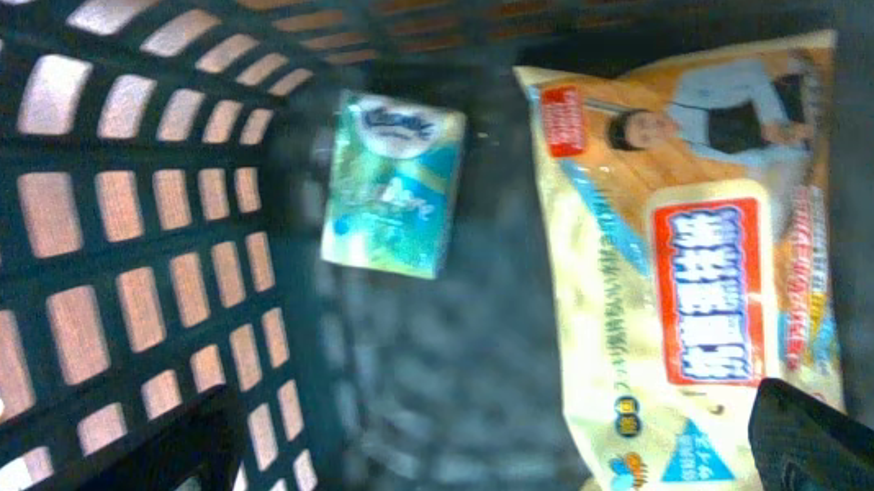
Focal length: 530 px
How far above or below the gripper's pointing line does the red label at column 562, row 102 sit in the in-hand camera? -> up by 2.2 centimetres
How far should the hand move laterally to line up with the bag at column 683, row 146? -> right by 7.4 centimetres
For alignment with the red label at column 562, row 102, is a left correction of the hand required? True or false? -> false
Depth estimate for the red label at column 562, row 102, please. -> about 21.5 centimetres
What vertical correction in the tool frame aligns the tool tip with the bag at column 683, row 146? -> up by 0.6 centimetres
